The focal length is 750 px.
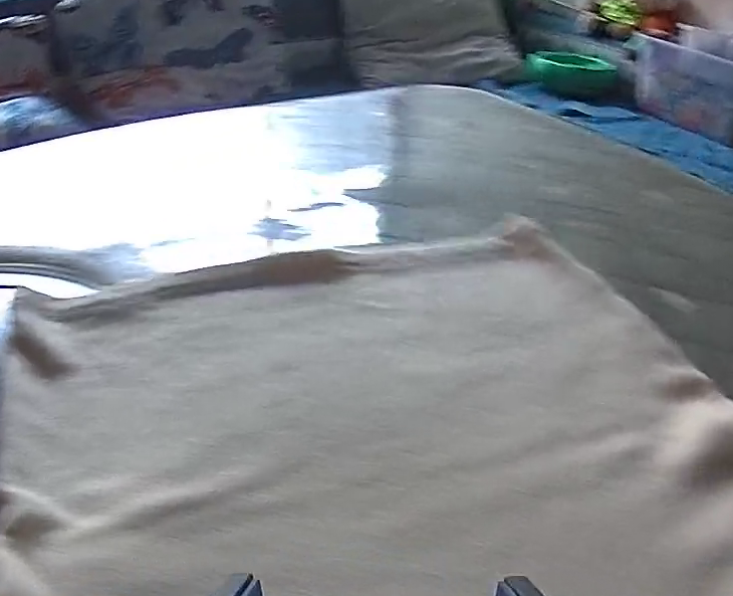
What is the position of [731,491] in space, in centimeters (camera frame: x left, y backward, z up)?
(-12.5, -22.7, -6.3)

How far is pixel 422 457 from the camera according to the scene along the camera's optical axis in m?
0.241

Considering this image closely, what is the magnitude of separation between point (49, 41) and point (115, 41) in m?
0.178

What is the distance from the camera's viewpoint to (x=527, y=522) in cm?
21.5

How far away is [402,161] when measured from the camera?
20.85 inches

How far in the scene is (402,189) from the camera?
1.564 ft

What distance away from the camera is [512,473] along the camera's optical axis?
23.6 cm

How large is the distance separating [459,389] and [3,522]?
167 millimetres

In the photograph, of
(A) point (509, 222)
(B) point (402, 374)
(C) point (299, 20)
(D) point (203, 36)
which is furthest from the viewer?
(C) point (299, 20)

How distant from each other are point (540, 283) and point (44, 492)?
243mm

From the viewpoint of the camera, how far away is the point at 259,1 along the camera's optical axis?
1.994 meters

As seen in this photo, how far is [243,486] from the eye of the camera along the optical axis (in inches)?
8.78

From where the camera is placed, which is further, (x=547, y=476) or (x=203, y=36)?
(x=203, y=36)

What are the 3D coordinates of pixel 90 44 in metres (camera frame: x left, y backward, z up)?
(0.711, -1.784, 0.680)

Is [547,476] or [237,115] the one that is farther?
[237,115]

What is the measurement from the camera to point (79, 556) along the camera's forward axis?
0.630 feet

